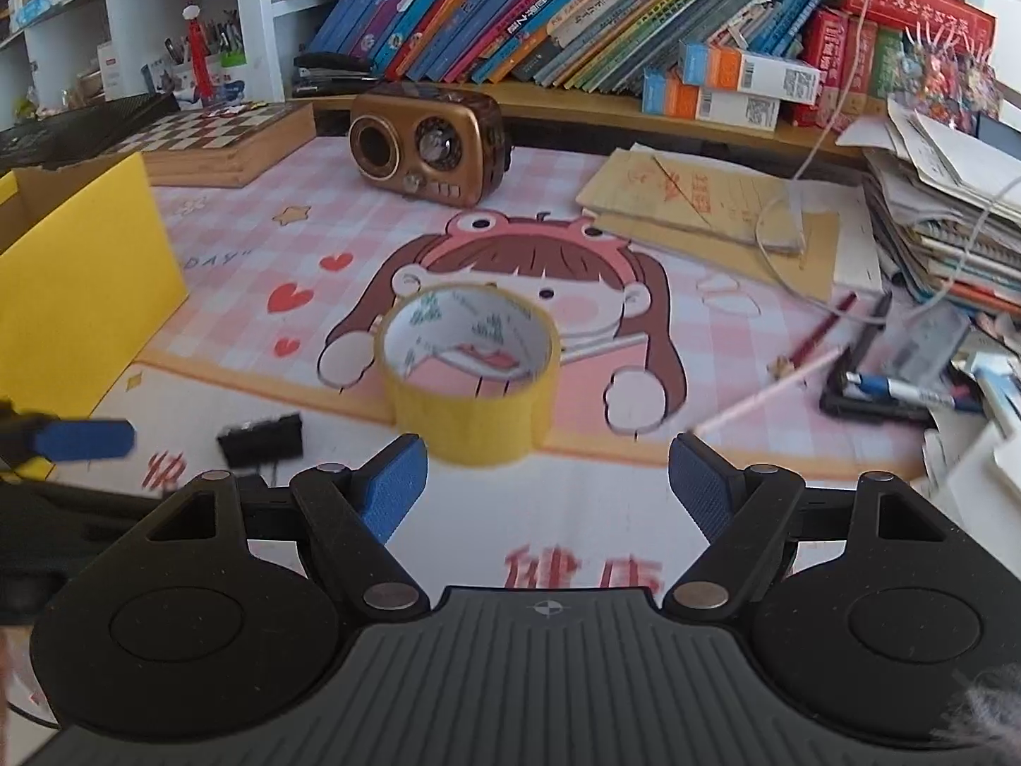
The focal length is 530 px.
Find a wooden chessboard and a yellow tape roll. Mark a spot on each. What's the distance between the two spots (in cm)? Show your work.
Wooden chessboard: pixel (229, 146), depth ~ 43.1 cm
Yellow tape roll: pixel (468, 359), depth ~ 28.4 cm
Difference across the image ~ 32.9 cm
Depth difference = 43.1 - 28.4 = 14.7 cm
Distance = sqrt(difference across the image**2 + depth difference**2) = sqrt(32.9**2 + 14.7**2) = 36.0 cm
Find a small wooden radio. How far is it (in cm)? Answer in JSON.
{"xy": [417, 140], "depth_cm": 38.6}
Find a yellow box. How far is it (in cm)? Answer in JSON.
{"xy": [104, 289], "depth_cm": 23.7}
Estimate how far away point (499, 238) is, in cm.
37.9
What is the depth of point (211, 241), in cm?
37.9
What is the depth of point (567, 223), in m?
0.398
